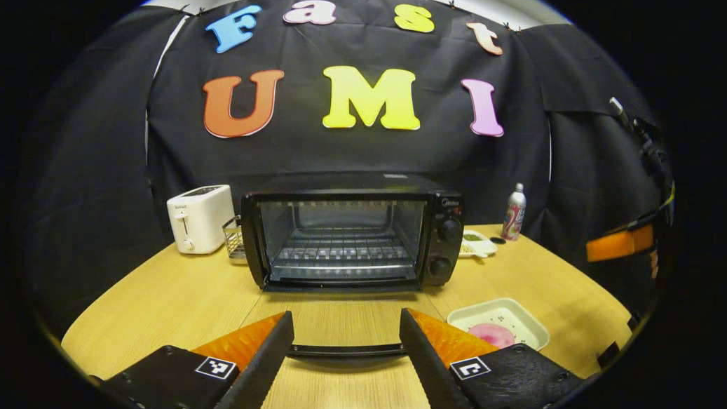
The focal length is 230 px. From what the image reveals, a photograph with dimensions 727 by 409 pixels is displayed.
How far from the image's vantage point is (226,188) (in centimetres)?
54.2

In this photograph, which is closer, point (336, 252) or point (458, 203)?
point (458, 203)

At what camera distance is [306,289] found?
319mm

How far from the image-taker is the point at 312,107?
2.177ft

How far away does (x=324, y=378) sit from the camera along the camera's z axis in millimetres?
176

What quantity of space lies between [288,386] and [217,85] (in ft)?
3.107

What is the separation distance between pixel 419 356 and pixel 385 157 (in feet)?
2.246

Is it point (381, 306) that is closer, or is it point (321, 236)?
point (381, 306)

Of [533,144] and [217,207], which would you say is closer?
[217,207]

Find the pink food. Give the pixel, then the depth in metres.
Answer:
(491, 333), 0.224 metres

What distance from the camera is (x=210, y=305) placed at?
269 mm

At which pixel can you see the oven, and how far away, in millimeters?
[353,229], 531 millimeters

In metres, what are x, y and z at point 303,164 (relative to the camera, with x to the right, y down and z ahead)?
(-0.188, -0.147, 0.689)

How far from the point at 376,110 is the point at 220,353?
781mm

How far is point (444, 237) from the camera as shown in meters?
0.298

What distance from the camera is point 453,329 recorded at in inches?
3.99

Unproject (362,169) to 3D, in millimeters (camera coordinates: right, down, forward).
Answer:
(-4, -129, 715)

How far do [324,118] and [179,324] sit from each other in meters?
0.722

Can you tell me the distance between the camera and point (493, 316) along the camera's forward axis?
0.260 meters
